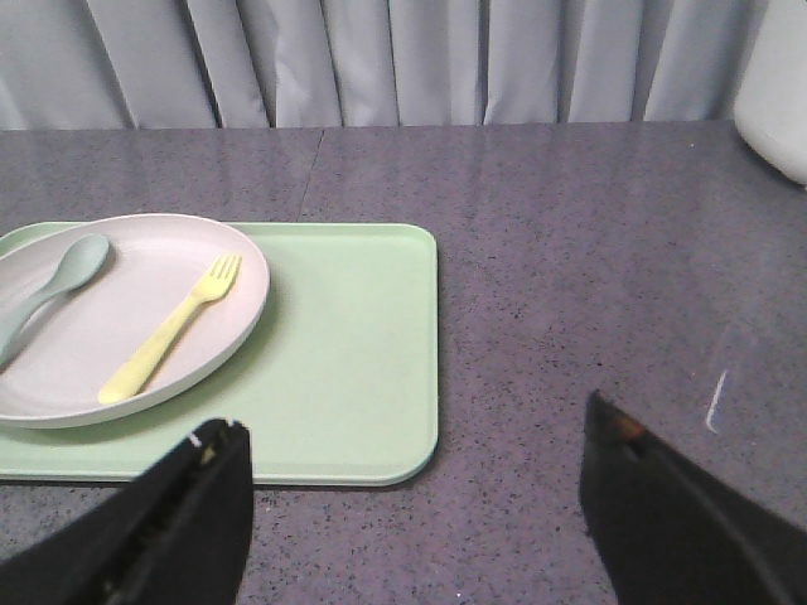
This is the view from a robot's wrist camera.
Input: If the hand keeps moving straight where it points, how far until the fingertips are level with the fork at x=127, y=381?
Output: Approximately 0.262 metres.
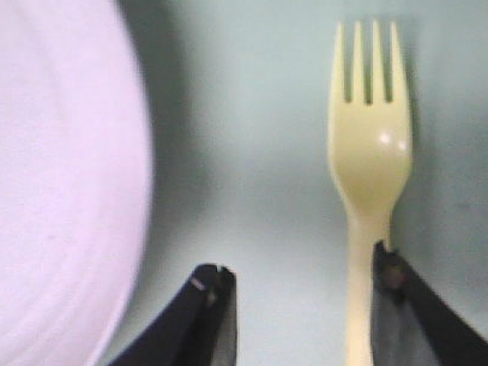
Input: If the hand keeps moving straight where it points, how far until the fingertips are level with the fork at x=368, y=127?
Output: Approximately 0.078 metres.
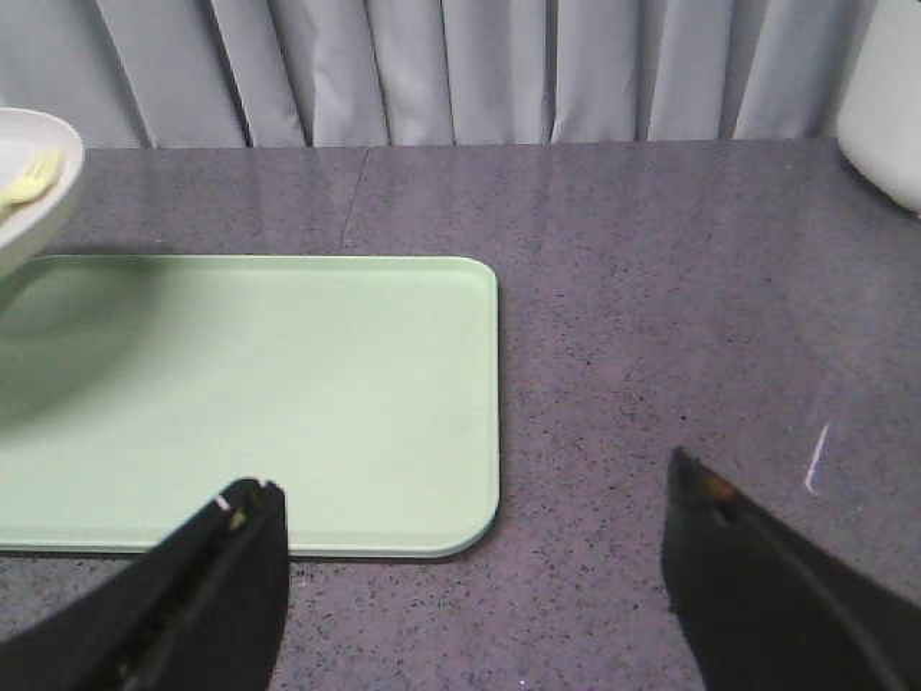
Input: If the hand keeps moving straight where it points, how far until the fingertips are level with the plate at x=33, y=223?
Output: Approximately 0.292 metres.
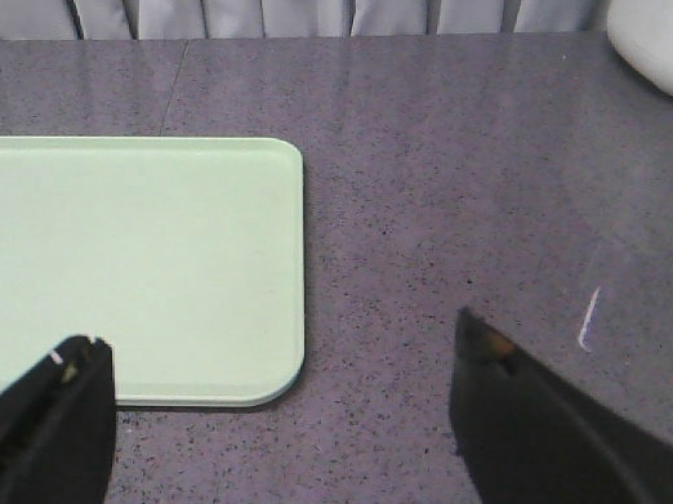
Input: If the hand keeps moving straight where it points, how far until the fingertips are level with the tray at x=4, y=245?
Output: Approximately 0.315 metres.
